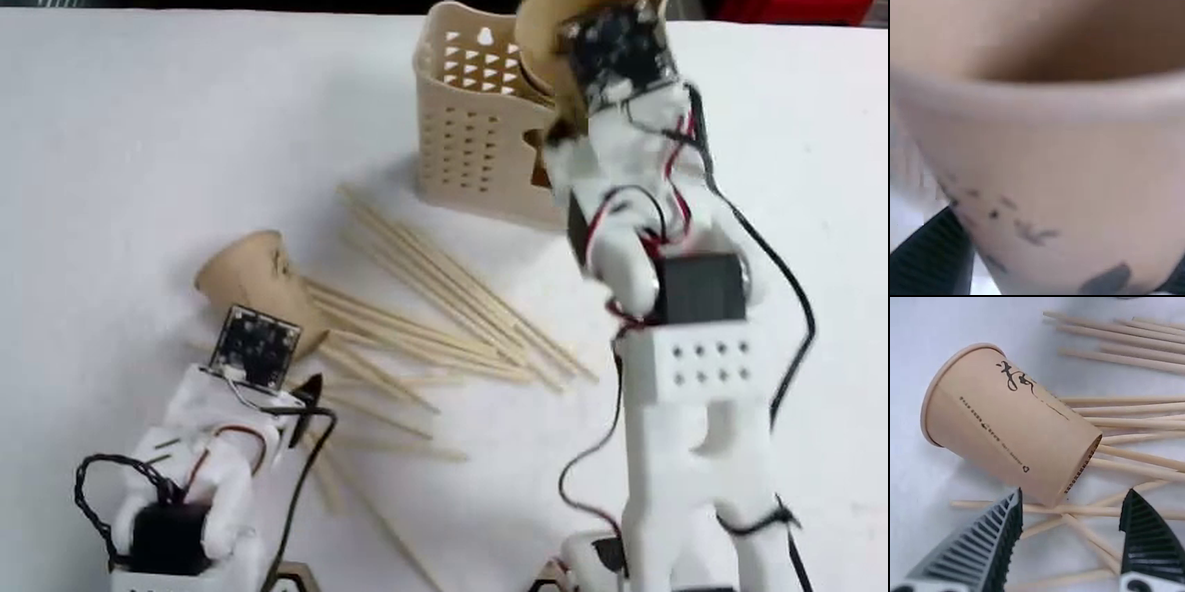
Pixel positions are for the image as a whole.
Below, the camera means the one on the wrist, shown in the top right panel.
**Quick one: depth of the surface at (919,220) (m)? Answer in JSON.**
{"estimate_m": 0.322}

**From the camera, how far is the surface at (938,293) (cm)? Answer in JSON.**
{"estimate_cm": 8.4}

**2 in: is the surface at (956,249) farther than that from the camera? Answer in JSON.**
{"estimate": true}

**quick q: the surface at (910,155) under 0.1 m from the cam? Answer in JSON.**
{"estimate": false}

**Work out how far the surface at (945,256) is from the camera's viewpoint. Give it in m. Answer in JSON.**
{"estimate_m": 0.096}

